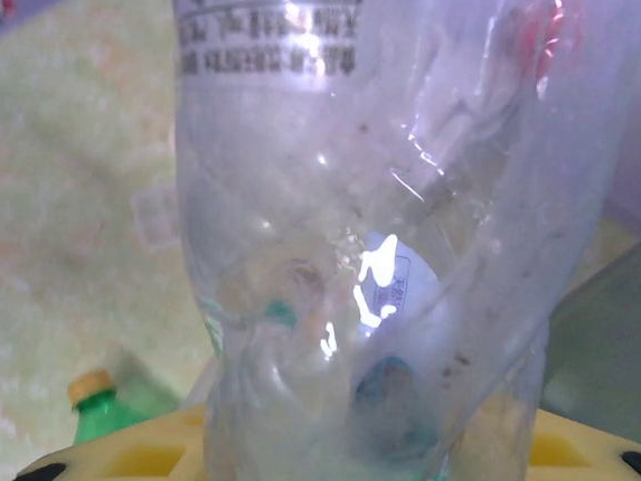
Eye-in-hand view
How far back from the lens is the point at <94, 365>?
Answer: 374 millimetres
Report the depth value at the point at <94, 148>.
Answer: 477 millimetres
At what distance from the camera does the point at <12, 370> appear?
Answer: 369 millimetres
